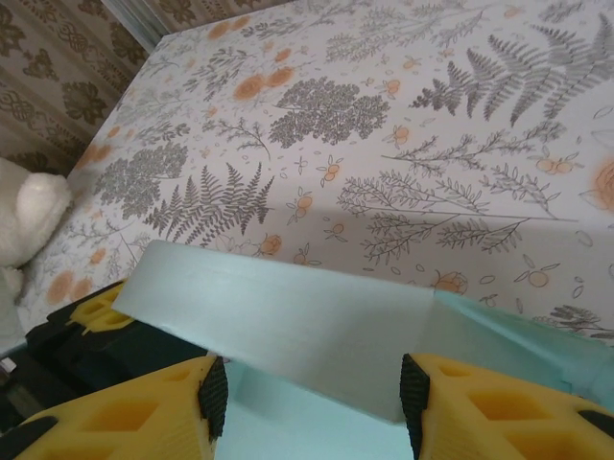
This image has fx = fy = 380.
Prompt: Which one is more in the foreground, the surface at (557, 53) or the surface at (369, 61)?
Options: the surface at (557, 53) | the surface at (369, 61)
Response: the surface at (557, 53)

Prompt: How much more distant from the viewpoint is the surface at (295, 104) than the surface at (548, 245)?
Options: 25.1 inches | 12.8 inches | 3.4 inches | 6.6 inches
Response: 6.6 inches

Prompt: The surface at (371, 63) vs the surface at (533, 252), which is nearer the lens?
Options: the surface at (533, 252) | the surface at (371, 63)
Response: the surface at (533, 252)

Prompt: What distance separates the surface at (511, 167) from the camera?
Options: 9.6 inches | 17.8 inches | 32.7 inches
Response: 9.6 inches

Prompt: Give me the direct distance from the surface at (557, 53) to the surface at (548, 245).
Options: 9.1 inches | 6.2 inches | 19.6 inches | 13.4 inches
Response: 6.2 inches

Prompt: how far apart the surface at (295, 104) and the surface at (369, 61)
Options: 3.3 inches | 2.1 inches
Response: 3.3 inches

